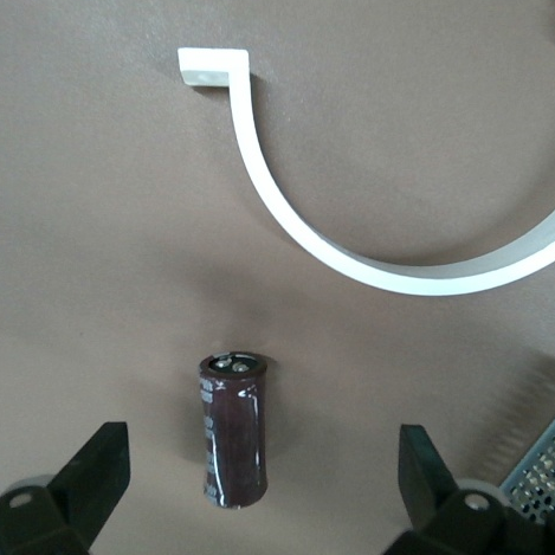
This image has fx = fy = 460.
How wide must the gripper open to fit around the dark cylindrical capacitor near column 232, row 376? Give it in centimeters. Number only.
2.5
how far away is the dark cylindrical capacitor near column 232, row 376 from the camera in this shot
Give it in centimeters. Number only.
19.0
